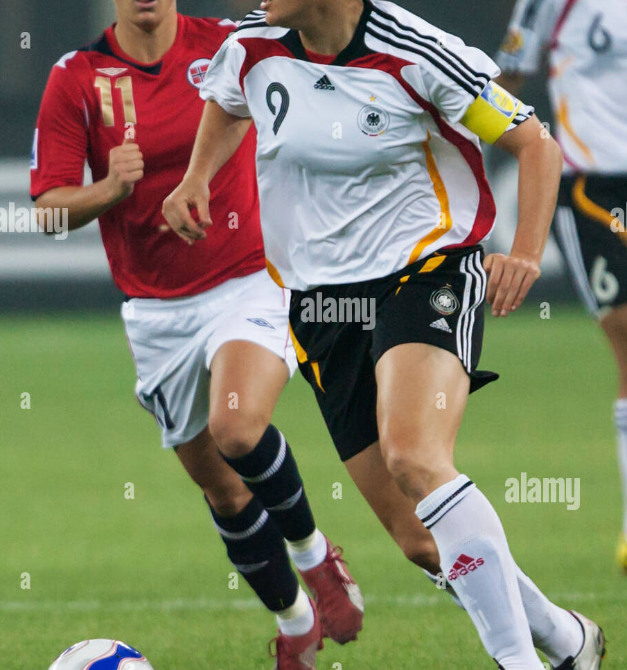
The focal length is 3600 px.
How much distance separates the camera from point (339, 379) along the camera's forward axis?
30.8 ft

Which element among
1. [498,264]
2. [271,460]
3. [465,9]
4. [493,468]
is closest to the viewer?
[498,264]

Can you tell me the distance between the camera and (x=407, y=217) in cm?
911

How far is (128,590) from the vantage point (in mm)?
13323

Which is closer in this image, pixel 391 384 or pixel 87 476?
pixel 391 384

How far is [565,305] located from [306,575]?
75.1 feet

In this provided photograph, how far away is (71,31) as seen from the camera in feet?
131

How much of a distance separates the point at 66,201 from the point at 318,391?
134 cm

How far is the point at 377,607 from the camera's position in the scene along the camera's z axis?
1261 centimetres

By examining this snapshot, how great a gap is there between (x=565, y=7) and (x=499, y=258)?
6388 millimetres

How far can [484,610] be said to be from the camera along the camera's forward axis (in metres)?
8.36

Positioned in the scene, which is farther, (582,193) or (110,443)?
(110,443)

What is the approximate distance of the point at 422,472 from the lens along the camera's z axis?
8404 millimetres

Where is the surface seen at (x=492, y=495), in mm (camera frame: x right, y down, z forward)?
(827, 741, 16587)

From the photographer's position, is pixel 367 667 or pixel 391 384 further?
pixel 367 667

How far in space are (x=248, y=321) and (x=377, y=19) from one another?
1920 mm

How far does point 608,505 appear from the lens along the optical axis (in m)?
16.7

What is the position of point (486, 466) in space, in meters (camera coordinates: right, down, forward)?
(0.87, 0.66, 18.13)

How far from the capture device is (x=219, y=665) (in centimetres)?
1083

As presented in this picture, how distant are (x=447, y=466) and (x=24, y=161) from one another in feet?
79.7

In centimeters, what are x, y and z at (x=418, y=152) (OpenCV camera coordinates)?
(27, -46, 912)

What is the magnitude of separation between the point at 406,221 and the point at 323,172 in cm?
26

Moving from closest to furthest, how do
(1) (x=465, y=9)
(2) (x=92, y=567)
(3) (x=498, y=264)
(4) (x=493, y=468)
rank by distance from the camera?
(3) (x=498, y=264) → (2) (x=92, y=567) → (4) (x=493, y=468) → (1) (x=465, y=9)
